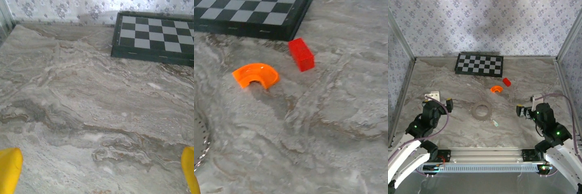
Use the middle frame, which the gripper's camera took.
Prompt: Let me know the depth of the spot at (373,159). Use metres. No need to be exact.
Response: 0.27 m

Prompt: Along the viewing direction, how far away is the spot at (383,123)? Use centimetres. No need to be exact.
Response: 30 cm

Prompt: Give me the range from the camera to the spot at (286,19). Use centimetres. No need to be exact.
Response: 43 cm

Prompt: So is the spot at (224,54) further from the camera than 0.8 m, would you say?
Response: no

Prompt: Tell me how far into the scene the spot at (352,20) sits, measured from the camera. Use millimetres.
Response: 462 mm

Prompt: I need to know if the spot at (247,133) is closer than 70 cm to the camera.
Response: yes

